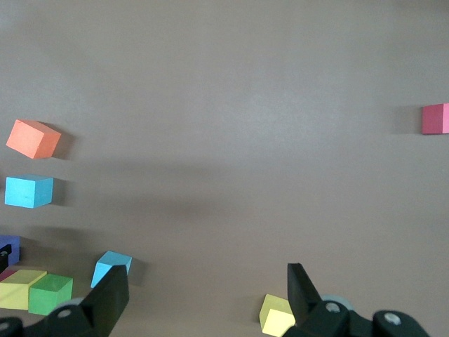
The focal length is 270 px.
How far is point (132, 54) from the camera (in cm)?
58.5
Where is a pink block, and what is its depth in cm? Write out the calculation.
Pixel: (436, 115)
Edges: (435, 104), (435, 133)
Span in pixels = 133 - 104 = 29 px
Physical span ≈ 5.9 cm
Depth = focal length × physical span / span in pixels = 270 × 5.9 / 29 = 54.9 cm
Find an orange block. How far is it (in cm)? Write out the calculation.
Pixel: (31, 138)
Edges: (25, 155), (41, 123)
Span in pixels = √((41 - 25)² + (155 - 123)²) = 36 px
Physical span ≈ 7.6 cm
Depth = focal length × physical span / span in pixels = 270 × 7.6 / 36 = 57.0 cm
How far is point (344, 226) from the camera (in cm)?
62.1
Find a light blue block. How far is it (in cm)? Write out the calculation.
Pixel: (30, 191)
Edges: (27, 207), (30, 174)
Span in pixels = √((30 - 27)² + (207 - 174)²) = 33 px
Physical span ≈ 7.3 cm
Depth = focal length × physical span / span in pixels = 270 × 7.3 / 33 = 59.7 cm
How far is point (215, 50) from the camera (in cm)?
58.2
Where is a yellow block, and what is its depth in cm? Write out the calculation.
Pixel: (15, 287)
Edges: (21, 309), (24, 269)
Span in pixels = √((24 - 21)² + (309 - 269)²) = 40 px
Physical span ≈ 8.4 cm
Depth = focal length × physical span / span in pixels = 270 × 8.4 / 40 = 56.7 cm
